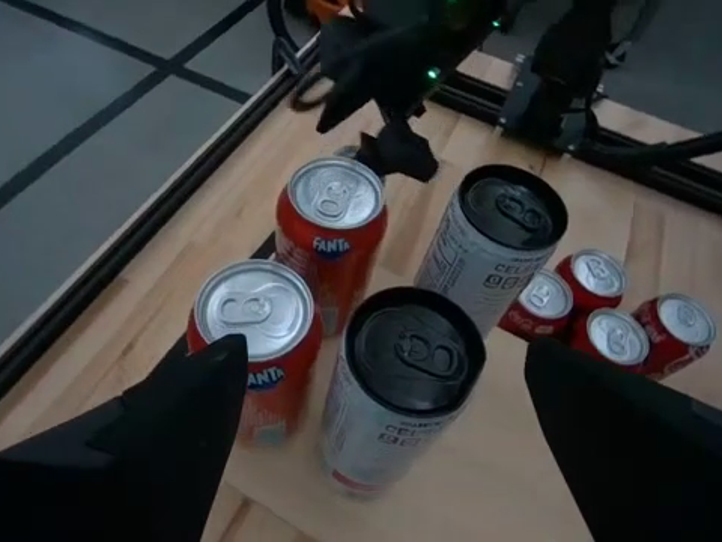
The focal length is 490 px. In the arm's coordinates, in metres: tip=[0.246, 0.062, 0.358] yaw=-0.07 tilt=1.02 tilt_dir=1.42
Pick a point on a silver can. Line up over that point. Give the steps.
Silver can: pixel (409, 366)
Where the gripper would land: below the image
Offset right in the image ≈ 0.022 m
Offset up in the image ≈ 0.033 m
Image right, in the arm's axes = (cos(yaw), sin(yaw)) = (cos(-0.07), sin(-0.07)) = (0.998, -0.070)
Image up, in the arm's axes = (-sin(yaw), cos(yaw)) = (0.070, 0.998)
Move = offset right · image right + offset up · image up = 0.022 · (0.998, -0.070) + 0.033 · (0.070, 0.998) = (0.024, 0.031) m
Target = tip + move = (0.246, 0.062) + (0.024, 0.031) = (0.270, 0.093) m
Length of the move = √(0.024² + 0.031²) = 0.039 m
Lined up already (within 0.02 m)? 0.039 ≥ 0.02, so no
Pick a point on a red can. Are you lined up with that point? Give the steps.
Red can: pixel (333, 216)
Where the gripper would land: below the image
Offset right in the image ≈ -0.006 m
Offset up in the image ≈ 0.134 m
Image right, in the arm's axes = (cos(yaw), sin(yaw)) = (cos(-0.07), sin(-0.07)) = (0.998, -0.070)
Image up, in the arm's axes = (-sin(yaw), cos(yaw)) = (0.070, 0.998)
Move = offset right · image right + offset up · image up = -0.006 · (0.998, -0.070) + 0.134 · (0.070, 0.998) = (0.003, 0.134) m
Target = tip + move = (0.246, 0.062) + (0.003, 0.134) = (0.249, 0.196) m
Length of the move = √(0.003² + 0.134²) = 0.134 m
Lined up (within 0.02 m)? 0.134 ≥ 0.02, so no
